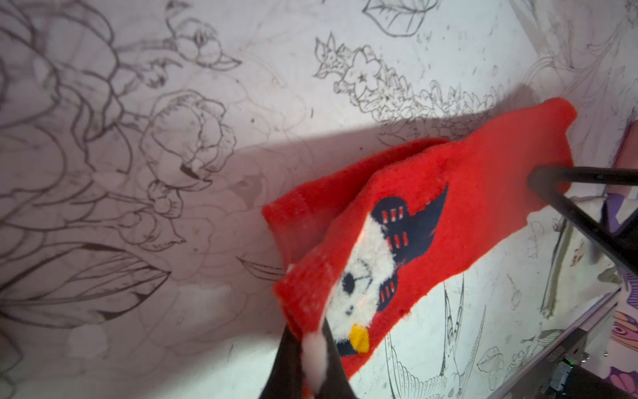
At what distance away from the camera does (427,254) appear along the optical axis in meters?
0.123

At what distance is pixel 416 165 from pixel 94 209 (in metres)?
0.124

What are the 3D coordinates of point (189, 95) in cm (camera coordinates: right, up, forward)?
(-4.1, 3.2, 7.7)

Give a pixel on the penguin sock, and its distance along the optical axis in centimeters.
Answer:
(448, 207), 12.3 centimeters

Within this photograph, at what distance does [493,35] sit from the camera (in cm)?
14.4

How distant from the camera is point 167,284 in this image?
3.26 inches

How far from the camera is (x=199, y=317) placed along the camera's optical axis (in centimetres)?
9.0

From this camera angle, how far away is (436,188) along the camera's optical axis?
113mm

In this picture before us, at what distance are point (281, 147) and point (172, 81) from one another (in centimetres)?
4.2

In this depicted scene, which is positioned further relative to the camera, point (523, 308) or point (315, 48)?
point (523, 308)

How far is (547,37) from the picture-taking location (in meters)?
0.174

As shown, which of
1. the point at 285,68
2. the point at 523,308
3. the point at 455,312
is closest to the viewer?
the point at 285,68

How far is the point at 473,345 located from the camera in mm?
199

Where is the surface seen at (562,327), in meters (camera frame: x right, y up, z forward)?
(0.347, -0.168, 0.304)

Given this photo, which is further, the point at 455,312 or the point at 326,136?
the point at 455,312

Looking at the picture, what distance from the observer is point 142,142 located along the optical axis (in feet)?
0.240

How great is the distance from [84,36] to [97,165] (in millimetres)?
34

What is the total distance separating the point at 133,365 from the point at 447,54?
20.2cm
